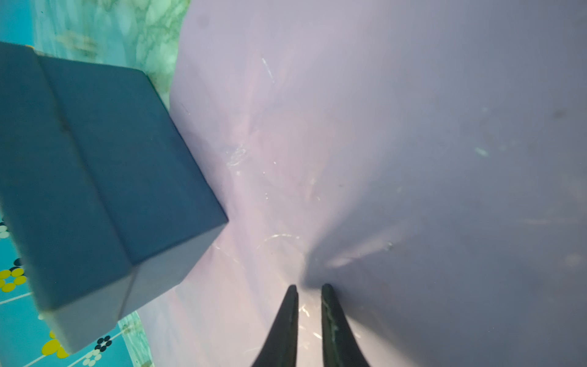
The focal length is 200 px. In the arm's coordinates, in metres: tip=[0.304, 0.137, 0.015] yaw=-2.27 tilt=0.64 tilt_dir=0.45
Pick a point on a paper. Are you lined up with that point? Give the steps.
Paper: pixel (413, 127)
Where the gripper would land if lowered straight down: (315, 287)
Error right in the picture ~ 0.036 m
Error up in the picture ~ 0.071 m
Picture right, in the arm's axes = (cos(yaw), sin(yaw)) = (cos(-2.27), sin(-2.27)) = (-0.644, -0.765)
Picture up, in the arm's axes = (-sin(yaw), cos(yaw)) = (0.765, -0.644)
Move = error right * picture right + error up * picture up = 0.036 * (-0.644, -0.765) + 0.071 * (0.765, -0.644) = (0.031, -0.073) m
New position = tip + move = (0.304, 0.137) + (0.031, -0.073) = (0.335, 0.064) m
Length of the move = sqrt(0.031**2 + (-0.073)**2) = 0.079 m
Lined up (within 0.02 m)? 0.079 >= 0.02, so no
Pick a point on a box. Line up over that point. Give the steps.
Box: pixel (95, 174)
Where the gripper would land if lowered straight down: (315, 287)
Error right in the picture ~ -0.094 m
Error up in the picture ~ 0.050 m
Picture right, in the arm's axes = (cos(yaw), sin(yaw)) = (cos(-2.27), sin(-2.27)) = (-0.644, -0.765)
Picture up, in the arm's axes = (-sin(yaw), cos(yaw)) = (0.765, -0.644)
Move = error right * picture right + error up * picture up = -0.094 * (-0.644, -0.765) + 0.050 * (0.765, -0.644) = (0.099, 0.040) m
New position = tip + move = (0.304, 0.137) + (0.099, 0.040) = (0.403, 0.177) m
Length of the move = sqrt(0.099**2 + 0.040**2) = 0.107 m
Already lined up (within 0.02 m)? 0.107 >= 0.02, so no
